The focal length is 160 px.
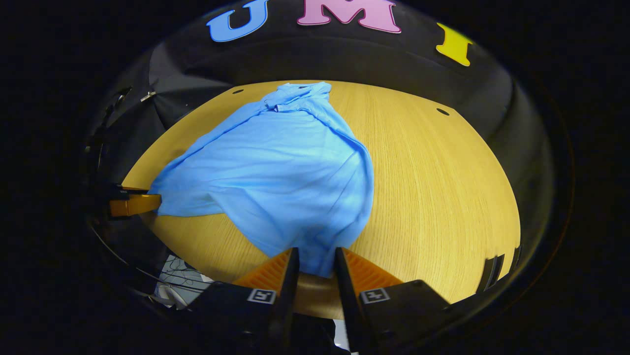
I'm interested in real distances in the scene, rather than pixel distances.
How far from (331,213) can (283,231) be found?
0.053 meters

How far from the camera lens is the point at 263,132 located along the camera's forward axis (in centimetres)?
25.8

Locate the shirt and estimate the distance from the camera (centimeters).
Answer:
(276, 167), 20.2 centimeters

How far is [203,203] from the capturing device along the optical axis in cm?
16.7

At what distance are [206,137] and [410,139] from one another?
15.66 inches

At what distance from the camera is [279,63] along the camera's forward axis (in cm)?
47.0

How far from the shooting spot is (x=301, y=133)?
25.2 cm

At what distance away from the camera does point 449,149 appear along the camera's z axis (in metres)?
0.230

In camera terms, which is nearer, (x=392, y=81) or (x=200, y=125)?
(x=200, y=125)

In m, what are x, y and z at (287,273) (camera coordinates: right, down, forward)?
(-0.020, 0.071, 0.090)

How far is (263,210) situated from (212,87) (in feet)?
2.806

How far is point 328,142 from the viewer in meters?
0.235

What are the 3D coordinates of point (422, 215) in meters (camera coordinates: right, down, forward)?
(0.126, 0.045, 0.151)

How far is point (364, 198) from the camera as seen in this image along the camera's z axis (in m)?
0.168

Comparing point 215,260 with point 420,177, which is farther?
point 420,177

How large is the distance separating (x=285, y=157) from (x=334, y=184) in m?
0.083

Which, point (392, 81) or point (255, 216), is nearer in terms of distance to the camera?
point (255, 216)

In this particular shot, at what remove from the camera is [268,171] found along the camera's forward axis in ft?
0.646
